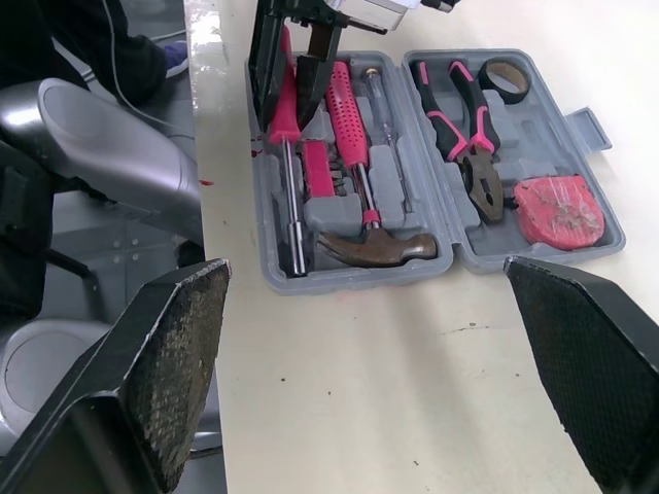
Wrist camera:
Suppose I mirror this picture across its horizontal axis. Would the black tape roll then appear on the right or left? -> right
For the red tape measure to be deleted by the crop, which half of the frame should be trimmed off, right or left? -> right
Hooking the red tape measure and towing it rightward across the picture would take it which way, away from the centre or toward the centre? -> away from the centre
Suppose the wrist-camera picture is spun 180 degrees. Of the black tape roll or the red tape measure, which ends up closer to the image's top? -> the red tape measure
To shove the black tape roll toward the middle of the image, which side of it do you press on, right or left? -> right
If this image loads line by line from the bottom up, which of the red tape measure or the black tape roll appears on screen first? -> the red tape measure
